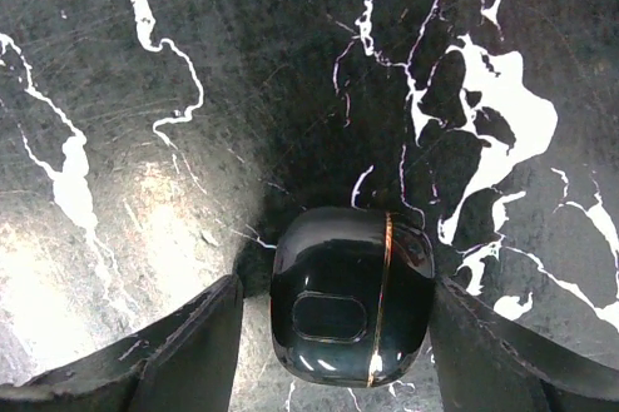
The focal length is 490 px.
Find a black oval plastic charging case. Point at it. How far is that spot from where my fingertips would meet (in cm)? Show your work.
Where the fingertips would meet: at (332, 286), depth ~ 14.9 cm
Black oval plastic charging case: at (351, 292), depth ~ 12.7 cm
Ahead = object depth - fingertip depth = 12.7 - 14.9 = -2.2 cm
Right of the fingertips ~ 0.5 cm
Down from the fingertips ~ -0.1 cm
Straight-line distance = sqrt(ahead**2 + right**2 + down**2) = sqrt((-2.2)**2 + 0.5**2 + (-0.1)**2) = 2.3 cm
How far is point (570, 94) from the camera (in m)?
0.136
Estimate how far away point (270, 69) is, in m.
0.133
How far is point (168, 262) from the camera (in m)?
0.150
